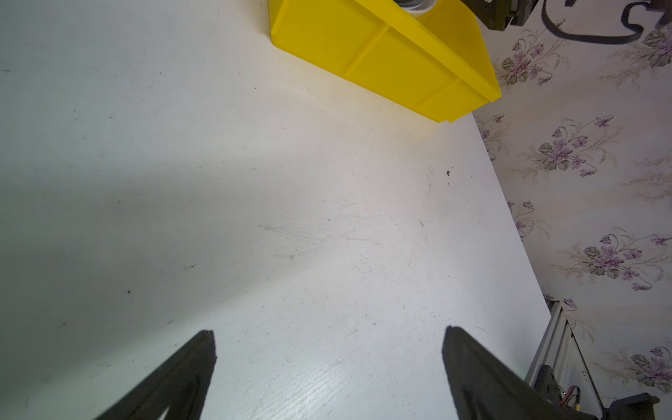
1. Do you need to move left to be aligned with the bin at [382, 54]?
no
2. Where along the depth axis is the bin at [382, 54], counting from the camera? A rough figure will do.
11 inches
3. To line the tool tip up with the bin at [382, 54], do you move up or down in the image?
up
